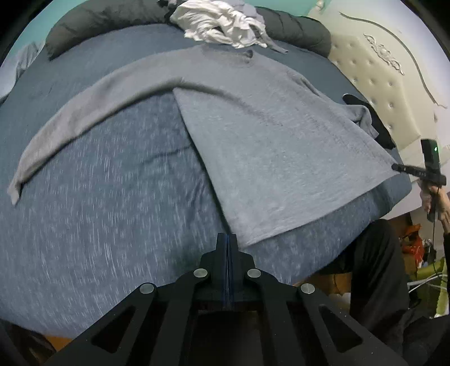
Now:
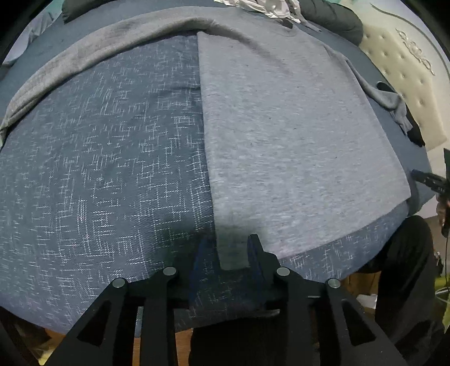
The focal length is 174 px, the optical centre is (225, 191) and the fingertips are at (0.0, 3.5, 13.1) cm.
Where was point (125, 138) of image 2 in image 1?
[126, 201]
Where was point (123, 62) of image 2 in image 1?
[112, 129]
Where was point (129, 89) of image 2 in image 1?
[123, 158]
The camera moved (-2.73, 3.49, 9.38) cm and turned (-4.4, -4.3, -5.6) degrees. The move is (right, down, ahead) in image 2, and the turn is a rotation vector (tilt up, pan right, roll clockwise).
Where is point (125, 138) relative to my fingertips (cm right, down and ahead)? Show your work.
Match in image 1: (126, 201)
Lens distortion: too large to triangulate
Depth by eye ~ 14.6 cm
Right of the camera ~ -10.0 cm
Down from the camera ~ -5.3 cm
Offset = (right, down, depth) - fingertips = (-10.0, -5.3, 14.6) - (0.0, 3.5, 13.1) = (-10.0, -8.8, 1.5) cm
Is that point where the fingertips would close? no
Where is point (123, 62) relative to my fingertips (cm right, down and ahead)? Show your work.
Match in image 1: (112, 129)
Lens distortion: too large to triangulate
Depth by eye ~ 16.7 cm
Right of the camera ~ -14.8 cm
Down from the camera ~ -18.7 cm
Offset = (right, down, depth) - fingertips = (-14.8, -18.7, 16.7) - (0.0, 3.5, 13.1) = (-14.8, -22.2, 3.6) cm
Is that point where the fingertips would close? no
